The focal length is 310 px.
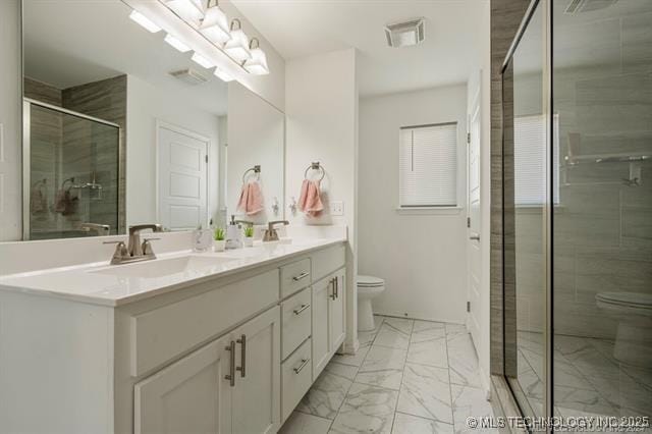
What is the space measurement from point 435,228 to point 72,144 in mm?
2788

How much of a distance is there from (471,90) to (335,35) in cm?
125

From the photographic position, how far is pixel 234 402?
40.2 inches

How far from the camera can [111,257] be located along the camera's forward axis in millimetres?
1193

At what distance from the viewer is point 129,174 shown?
128 cm

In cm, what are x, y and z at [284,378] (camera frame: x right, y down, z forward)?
(-18, 71, 135)

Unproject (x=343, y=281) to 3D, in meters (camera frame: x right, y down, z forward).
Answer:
(0.13, 0.48, 2.27)

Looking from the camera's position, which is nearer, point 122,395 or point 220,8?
point 122,395

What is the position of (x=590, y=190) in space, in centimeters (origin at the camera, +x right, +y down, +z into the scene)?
(112, -11, 131)

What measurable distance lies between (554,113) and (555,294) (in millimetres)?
734

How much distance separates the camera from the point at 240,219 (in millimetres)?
2072

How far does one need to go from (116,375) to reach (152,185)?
0.93 meters

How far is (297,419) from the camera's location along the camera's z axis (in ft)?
5.06

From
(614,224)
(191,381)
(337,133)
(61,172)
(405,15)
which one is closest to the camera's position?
(191,381)

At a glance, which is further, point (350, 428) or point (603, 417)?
point (350, 428)

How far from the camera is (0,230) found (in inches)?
36.0

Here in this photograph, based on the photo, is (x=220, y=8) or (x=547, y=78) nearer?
(x=547, y=78)

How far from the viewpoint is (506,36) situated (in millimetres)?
1678

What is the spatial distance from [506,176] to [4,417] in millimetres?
2144

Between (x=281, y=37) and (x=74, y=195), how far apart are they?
69.6 inches

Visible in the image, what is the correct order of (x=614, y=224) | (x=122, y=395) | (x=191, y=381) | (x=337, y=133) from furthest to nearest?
(x=337, y=133), (x=614, y=224), (x=191, y=381), (x=122, y=395)

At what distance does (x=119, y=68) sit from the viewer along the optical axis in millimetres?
1266

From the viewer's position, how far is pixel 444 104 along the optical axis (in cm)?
301
